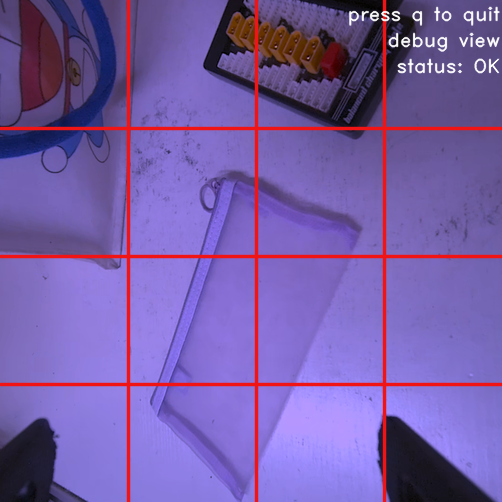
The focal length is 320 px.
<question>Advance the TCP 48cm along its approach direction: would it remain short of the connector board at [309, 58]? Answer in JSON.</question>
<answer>{"result": false}</answer>
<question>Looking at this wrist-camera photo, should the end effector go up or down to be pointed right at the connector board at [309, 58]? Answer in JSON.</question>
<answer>{"result": "up"}</answer>
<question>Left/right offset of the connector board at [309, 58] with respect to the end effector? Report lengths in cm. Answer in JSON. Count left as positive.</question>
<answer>{"left_cm": -6.6}</answer>
